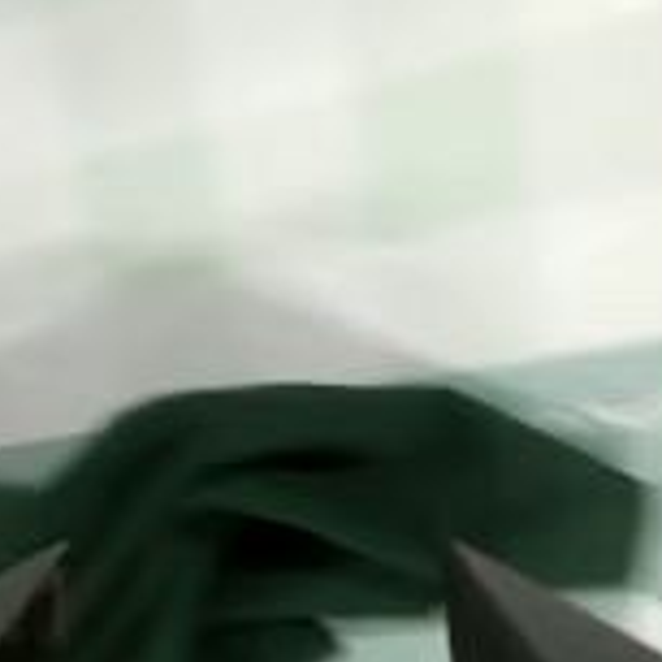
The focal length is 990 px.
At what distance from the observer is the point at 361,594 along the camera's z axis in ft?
0.921

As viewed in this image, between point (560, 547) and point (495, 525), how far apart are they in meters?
0.018

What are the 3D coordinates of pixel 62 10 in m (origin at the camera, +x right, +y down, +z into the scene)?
(-0.073, -0.087, 0.268)

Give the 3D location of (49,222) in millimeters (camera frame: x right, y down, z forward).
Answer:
(-82, -32, 287)

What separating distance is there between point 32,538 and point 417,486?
0.111 meters

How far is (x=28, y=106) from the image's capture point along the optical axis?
0.278m

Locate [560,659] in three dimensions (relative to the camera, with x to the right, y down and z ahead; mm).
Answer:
(33, 47, 144)

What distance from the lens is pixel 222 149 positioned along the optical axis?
0.888ft

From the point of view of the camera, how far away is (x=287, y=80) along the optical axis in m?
0.263

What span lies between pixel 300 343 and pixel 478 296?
0.051 meters

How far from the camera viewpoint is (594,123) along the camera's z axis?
25.1 cm

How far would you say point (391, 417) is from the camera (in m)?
0.269

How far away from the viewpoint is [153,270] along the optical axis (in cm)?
28.5

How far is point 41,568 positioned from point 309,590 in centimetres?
12.3

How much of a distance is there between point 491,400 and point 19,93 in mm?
158

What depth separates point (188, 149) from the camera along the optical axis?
0.273m

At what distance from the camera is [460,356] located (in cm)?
27.4

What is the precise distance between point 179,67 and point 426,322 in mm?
96
